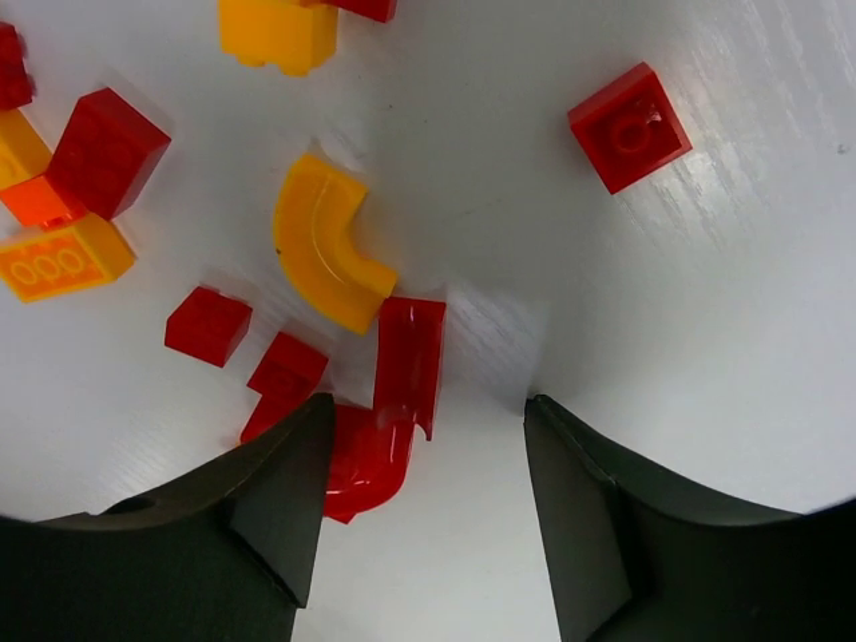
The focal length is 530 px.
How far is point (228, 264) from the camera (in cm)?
13.4
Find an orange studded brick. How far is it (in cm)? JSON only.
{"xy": [60, 257], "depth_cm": 12.8}
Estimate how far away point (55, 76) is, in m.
0.111
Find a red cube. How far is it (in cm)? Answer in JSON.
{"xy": [107, 151], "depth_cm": 11.1}
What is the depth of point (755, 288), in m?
0.119
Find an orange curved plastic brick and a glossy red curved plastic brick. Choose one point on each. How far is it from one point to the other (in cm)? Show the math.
Orange curved plastic brick: at (321, 240), depth ≈ 11.9 cm
Glossy red curved plastic brick: at (401, 367), depth ≈ 14.2 cm
Difference in the image plane ≈ 3.5 cm
Depth difference = 14.2 - 11.9 = 2.3 cm
Total distance = √(difference in the image plane² + depth difference²) = √(3.5² + 2.3²) = 4.2 cm
